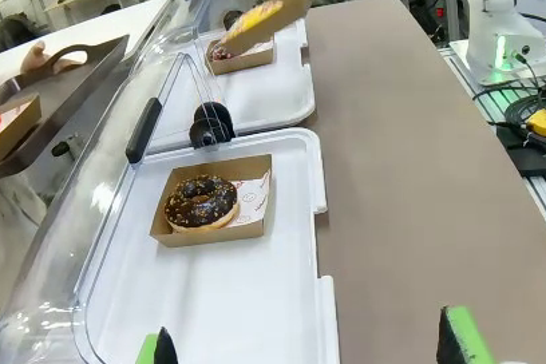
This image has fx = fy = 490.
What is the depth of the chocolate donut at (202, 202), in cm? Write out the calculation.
Actual size ≈ 9.1 cm
Opposite edges: (165, 206), (237, 200)
Size in pixels = √((237 − 165)² + (206 − 200)²) = 72 px
Distance = focal length × actual size / size in pixels = 490 × 9.1 / 72 = 61.9 cm
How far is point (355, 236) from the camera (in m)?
0.529
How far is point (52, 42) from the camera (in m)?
1.628
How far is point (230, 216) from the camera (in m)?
0.569
